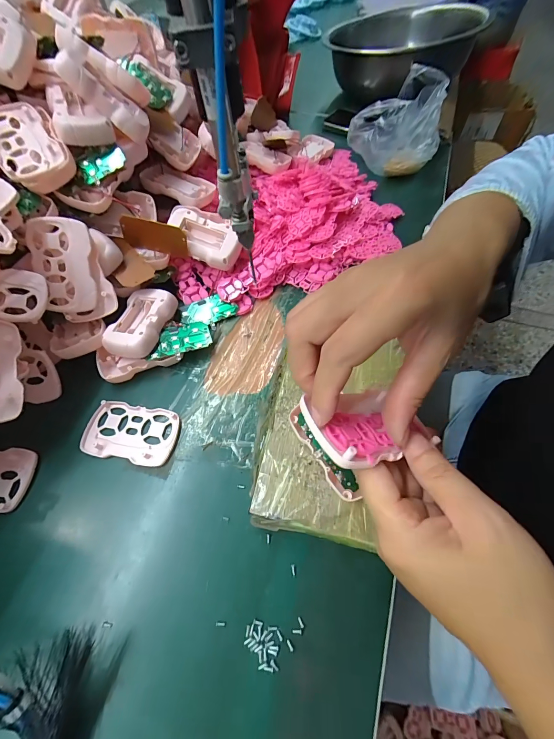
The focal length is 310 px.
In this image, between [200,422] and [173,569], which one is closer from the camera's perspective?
[173,569]

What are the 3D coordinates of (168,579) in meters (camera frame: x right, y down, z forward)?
(-0.084, 0.162, 0.241)

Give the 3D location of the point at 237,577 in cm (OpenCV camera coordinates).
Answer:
(-3.1, 16.0, 24.1)

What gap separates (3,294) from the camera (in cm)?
27.2

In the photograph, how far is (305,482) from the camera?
0.254 meters

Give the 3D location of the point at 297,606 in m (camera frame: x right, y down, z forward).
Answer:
(0.015, 0.174, 0.229)

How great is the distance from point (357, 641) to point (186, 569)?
0.439 feet

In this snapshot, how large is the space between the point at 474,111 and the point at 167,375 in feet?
5.757

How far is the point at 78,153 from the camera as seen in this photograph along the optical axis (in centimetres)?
31.9

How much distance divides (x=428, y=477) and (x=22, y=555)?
31.5cm

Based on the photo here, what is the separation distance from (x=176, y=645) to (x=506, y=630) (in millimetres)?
210

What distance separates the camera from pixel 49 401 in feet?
1.047

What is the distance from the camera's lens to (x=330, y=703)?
0.204m

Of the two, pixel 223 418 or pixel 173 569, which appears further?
pixel 223 418

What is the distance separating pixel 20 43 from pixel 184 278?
242mm

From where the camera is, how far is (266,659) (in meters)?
0.214

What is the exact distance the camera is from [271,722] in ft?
0.661

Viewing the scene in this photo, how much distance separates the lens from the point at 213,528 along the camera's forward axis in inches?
10.22

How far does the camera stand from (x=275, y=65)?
0.582m

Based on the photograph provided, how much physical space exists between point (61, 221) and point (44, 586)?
314 millimetres

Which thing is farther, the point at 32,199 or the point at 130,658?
the point at 32,199

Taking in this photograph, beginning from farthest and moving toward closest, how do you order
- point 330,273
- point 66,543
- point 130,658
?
point 330,273, point 66,543, point 130,658

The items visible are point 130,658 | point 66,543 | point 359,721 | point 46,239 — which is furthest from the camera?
point 46,239
